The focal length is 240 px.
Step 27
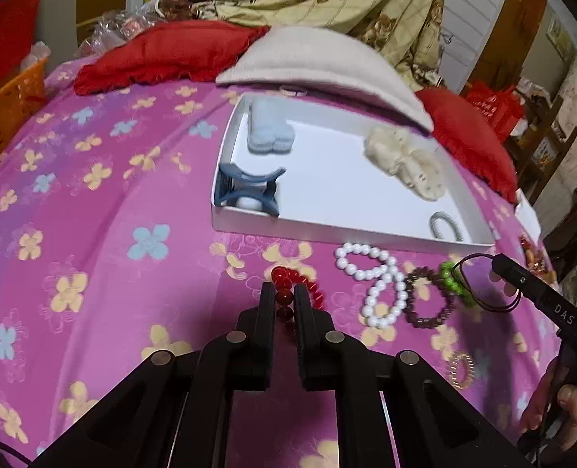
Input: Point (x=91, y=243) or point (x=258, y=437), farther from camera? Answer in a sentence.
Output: Of point (x=91, y=243) and point (x=258, y=437), the one sitting further away is point (x=91, y=243).
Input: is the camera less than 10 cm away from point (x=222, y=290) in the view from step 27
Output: no
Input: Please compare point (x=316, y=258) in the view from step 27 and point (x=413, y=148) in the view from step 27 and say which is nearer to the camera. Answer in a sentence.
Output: Between point (x=316, y=258) in the view from step 27 and point (x=413, y=148) in the view from step 27, the one that comes first in depth is point (x=316, y=258) in the view from step 27.
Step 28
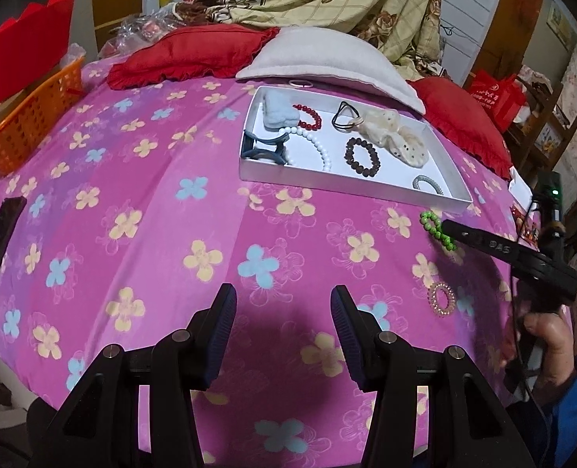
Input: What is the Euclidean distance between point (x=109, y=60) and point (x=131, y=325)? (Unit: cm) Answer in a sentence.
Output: Measured in 3D, the distance from point (x=109, y=60) to point (x=131, y=325) is 84.2 cm.
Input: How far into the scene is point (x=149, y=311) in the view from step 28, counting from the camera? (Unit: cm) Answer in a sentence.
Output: Point (x=149, y=311) in the view from step 28 sits 17.8 cm from the camera.
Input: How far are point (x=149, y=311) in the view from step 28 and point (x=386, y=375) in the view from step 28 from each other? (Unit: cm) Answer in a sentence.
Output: The straight-line distance between point (x=149, y=311) in the view from step 28 and point (x=386, y=375) in the view from step 28 is 19.2 cm.
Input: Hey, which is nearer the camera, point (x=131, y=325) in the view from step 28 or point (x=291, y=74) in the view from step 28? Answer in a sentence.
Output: Of point (x=131, y=325) in the view from step 28 and point (x=291, y=74) in the view from step 28, the shallower in depth is point (x=131, y=325) in the view from step 28.
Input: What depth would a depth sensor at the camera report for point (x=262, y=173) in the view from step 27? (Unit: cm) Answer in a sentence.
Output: From the lens, point (x=262, y=173) in the view from step 27 is about 24.4 cm away.
